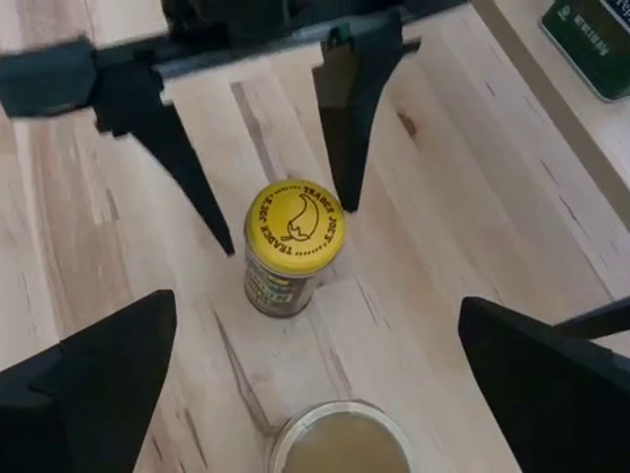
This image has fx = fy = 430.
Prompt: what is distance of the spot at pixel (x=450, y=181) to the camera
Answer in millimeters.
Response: 367 millimetres.

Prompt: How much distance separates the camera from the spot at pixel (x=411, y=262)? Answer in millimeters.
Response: 332 millimetres.

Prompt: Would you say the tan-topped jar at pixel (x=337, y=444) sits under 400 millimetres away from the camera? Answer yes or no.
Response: Yes.

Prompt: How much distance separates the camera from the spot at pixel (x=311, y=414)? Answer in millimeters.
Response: 172 millimetres.

